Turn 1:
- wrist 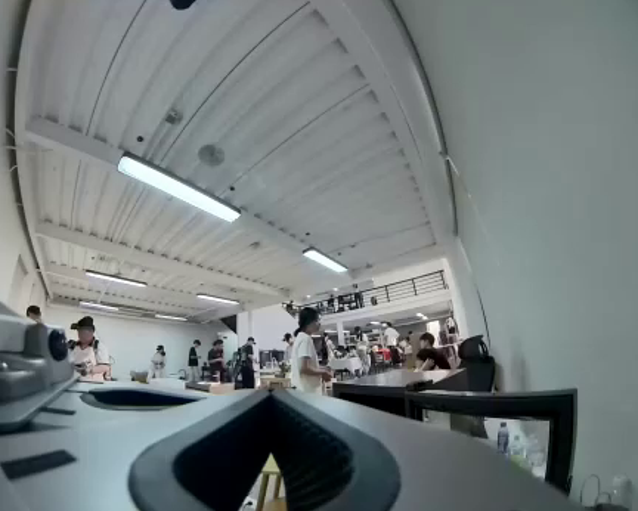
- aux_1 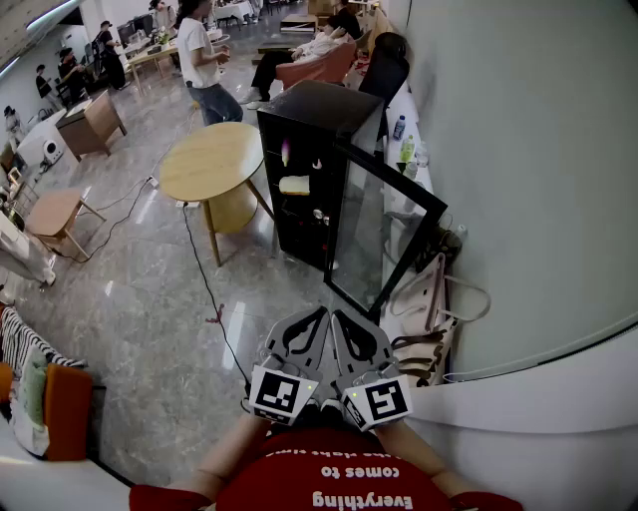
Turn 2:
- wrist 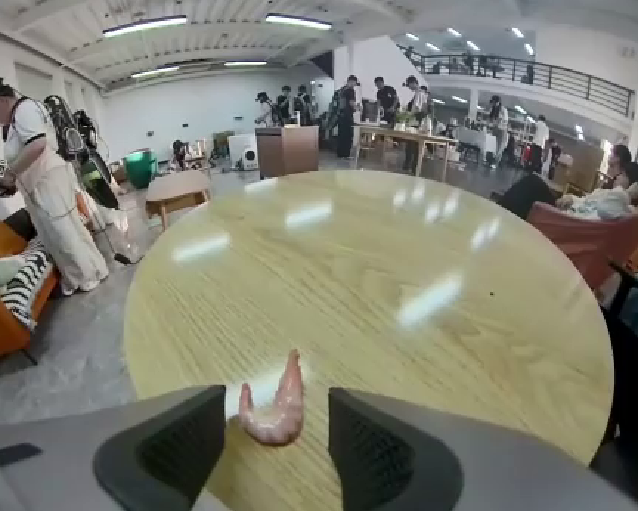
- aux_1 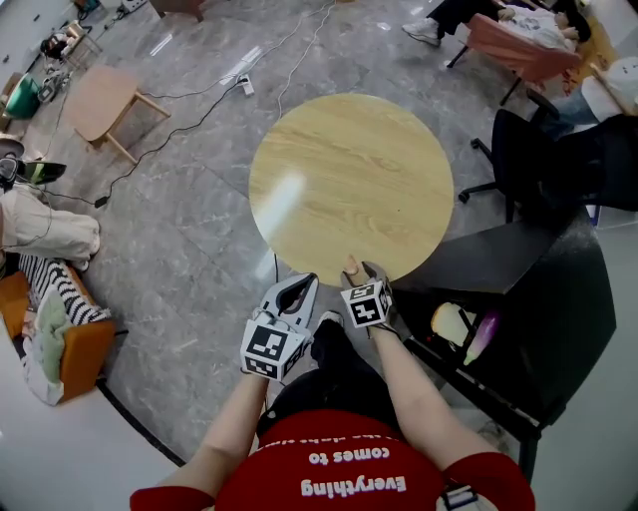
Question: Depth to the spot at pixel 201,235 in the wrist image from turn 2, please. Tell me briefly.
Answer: Roughly 0.27 meters from the viewpoint.

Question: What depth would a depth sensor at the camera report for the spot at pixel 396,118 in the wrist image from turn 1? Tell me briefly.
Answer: Depth: 1.71 meters.

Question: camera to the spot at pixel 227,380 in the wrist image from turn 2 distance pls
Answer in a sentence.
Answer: The camera is 0.12 meters from the spot at pixel 227,380 in the wrist image from turn 2.

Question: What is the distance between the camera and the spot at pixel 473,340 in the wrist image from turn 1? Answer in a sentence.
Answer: I'd estimate 1.37 meters.

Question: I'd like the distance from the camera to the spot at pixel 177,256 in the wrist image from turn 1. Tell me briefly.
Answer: Maybe 3.32 meters.

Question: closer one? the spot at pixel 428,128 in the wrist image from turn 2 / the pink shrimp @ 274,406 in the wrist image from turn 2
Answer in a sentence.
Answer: The pink shrimp @ 274,406 in the wrist image from turn 2 is closest.

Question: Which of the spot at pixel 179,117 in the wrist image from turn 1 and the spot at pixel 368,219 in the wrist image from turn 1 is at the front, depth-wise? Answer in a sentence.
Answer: The spot at pixel 179,117 in the wrist image from turn 1 is closer to the camera.

